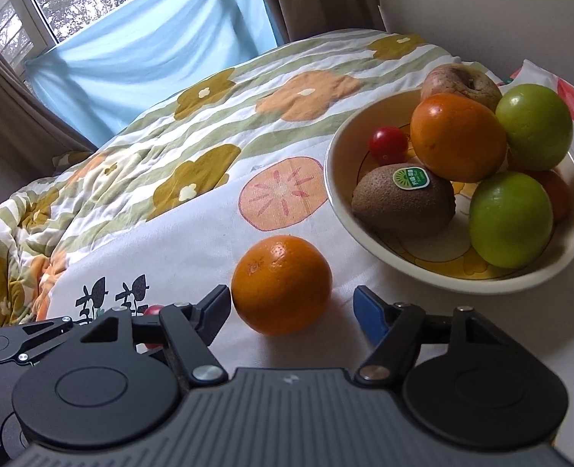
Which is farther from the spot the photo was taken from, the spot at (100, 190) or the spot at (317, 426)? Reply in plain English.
The spot at (100, 190), by depth.
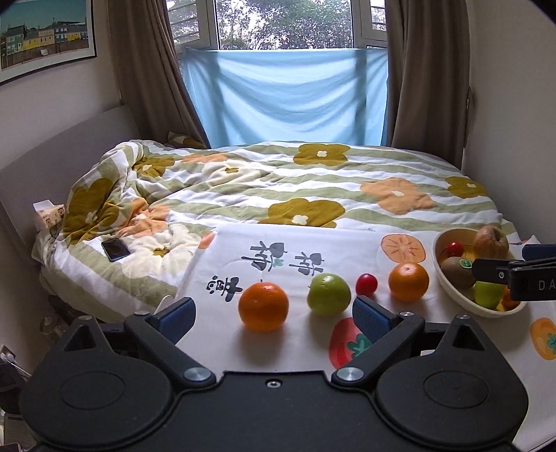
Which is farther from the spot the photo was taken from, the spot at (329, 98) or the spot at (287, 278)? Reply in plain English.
The spot at (329, 98), by depth.
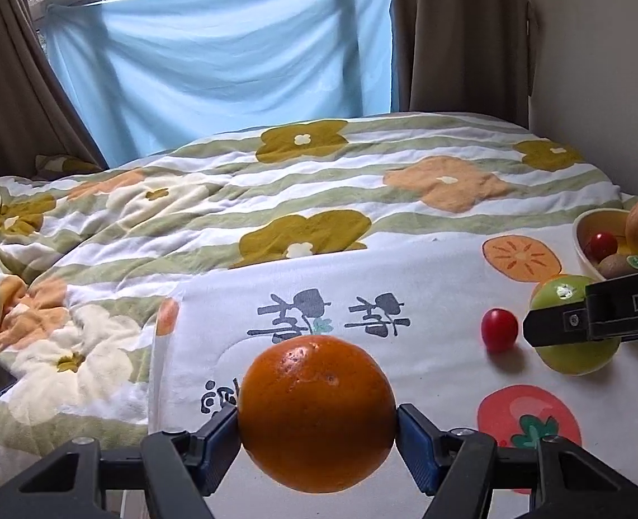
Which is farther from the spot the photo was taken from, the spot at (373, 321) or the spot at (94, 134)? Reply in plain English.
The spot at (94, 134), by depth.
